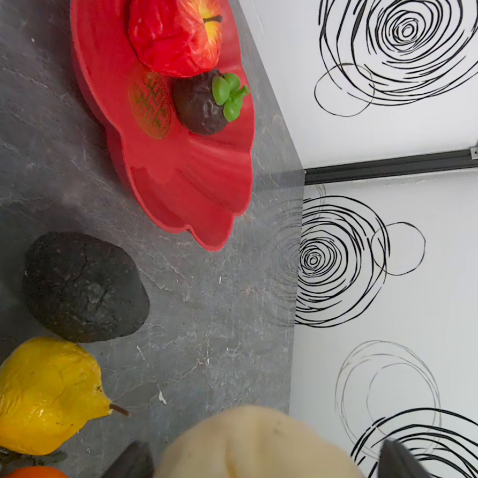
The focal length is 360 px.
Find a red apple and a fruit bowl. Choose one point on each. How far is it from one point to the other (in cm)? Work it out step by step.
Red apple: at (175, 17), depth: about 27.2 cm
Fruit bowl: at (186, 173), depth: about 36.5 cm
Difference in the image plane: about 9.3 cm
Depth difference = 36.5 - 27.2 = 9.3 cm
Total distance = sqrt(difference in the image plane^2 + depth difference^2) = sqrt(9.3^2 + 9.3^2) = 13.2 cm
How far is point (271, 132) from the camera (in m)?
0.65
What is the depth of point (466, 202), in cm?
78.9
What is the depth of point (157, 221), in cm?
24.6
